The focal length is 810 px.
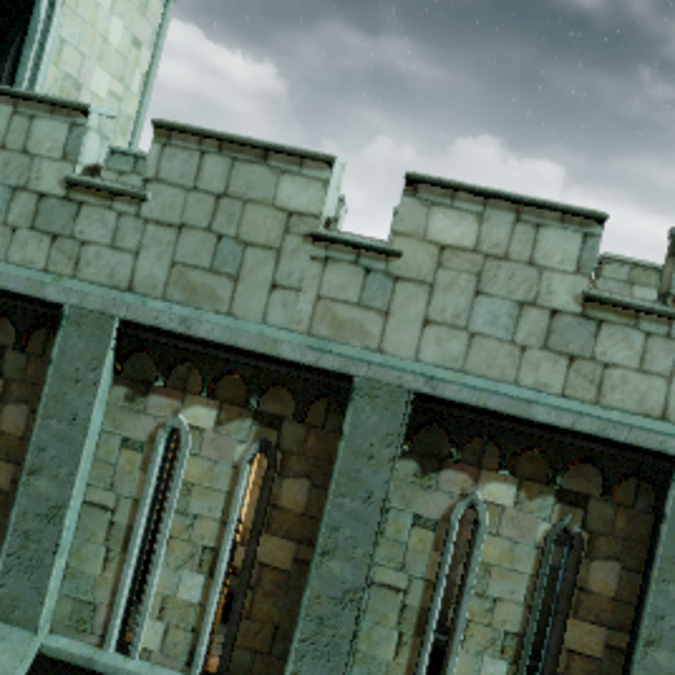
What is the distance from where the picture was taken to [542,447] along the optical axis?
26.6 ft

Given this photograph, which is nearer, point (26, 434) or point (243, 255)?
point (243, 255)

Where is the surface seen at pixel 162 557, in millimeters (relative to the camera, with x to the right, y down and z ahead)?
(-1819, 2283, 8741)

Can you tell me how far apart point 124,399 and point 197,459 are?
40.7 inches

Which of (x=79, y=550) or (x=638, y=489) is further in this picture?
(x=79, y=550)

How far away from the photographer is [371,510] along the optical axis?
8.17 meters

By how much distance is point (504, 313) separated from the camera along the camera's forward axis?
802cm

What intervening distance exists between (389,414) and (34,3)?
8.71 meters

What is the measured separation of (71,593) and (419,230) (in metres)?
5.32

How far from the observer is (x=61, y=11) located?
12.2 meters

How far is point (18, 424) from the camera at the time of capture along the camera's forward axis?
29.6 feet

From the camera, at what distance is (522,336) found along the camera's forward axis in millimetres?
7982

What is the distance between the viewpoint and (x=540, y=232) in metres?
7.97

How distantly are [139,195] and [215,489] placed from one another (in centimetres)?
322

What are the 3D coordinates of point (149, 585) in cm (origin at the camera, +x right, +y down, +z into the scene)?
(-194, 256, 873)

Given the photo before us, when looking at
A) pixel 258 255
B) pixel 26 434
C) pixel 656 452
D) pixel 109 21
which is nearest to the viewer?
pixel 656 452

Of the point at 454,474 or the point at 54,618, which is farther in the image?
the point at 54,618

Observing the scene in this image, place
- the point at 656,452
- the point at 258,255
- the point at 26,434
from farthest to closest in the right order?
the point at 26,434, the point at 258,255, the point at 656,452

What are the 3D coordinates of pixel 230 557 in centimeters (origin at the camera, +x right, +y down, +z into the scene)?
(-111, 230, 876)

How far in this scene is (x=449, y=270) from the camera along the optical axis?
26.6 ft

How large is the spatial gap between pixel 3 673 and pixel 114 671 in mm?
1061

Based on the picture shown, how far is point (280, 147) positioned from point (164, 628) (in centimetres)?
517

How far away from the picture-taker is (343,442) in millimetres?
8215
